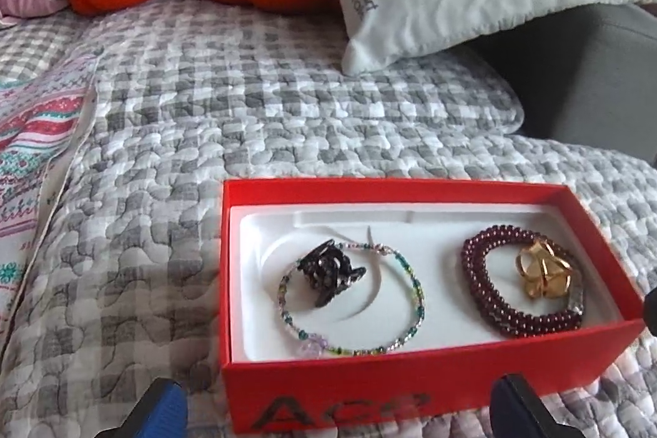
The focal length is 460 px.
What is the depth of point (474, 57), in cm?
53.8
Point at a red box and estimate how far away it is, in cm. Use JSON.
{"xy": [272, 396], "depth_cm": 15.2}
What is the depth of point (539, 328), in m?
0.183
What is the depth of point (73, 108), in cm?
35.7
